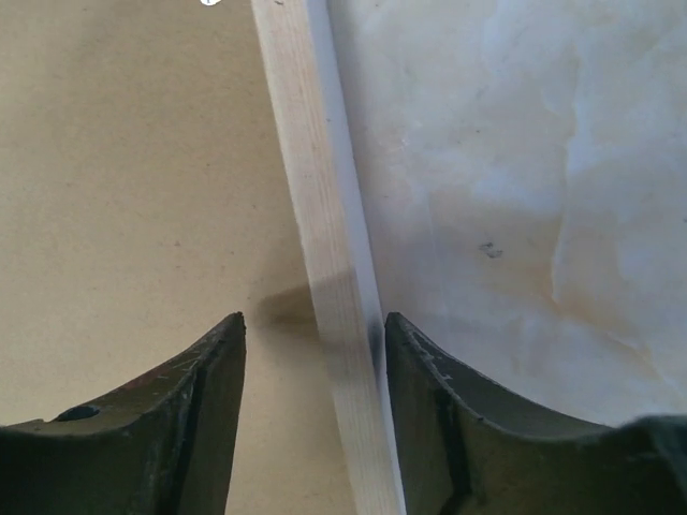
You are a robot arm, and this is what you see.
The spot at x=397, y=148 appears at a camera distance of 5.6 inches.
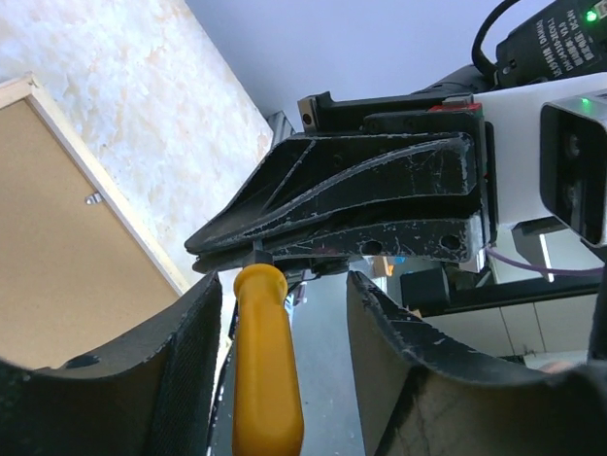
The spot at x=279, y=68 appears at a camera distance of 28.6 inches.
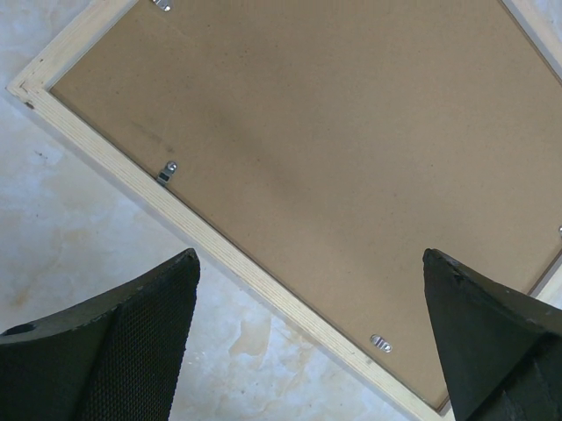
The spot at x=535, y=150 appears at a camera distance of 13.1 inches.
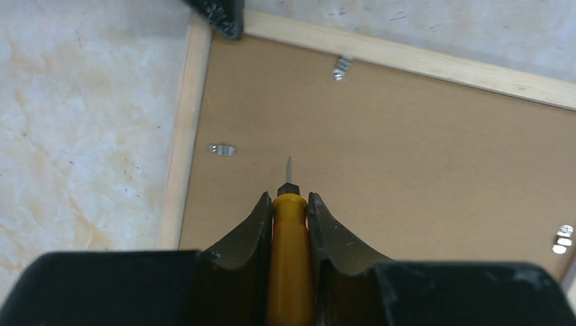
The spot at x=325, y=172 appears at a camera distance of 8.9 inches.
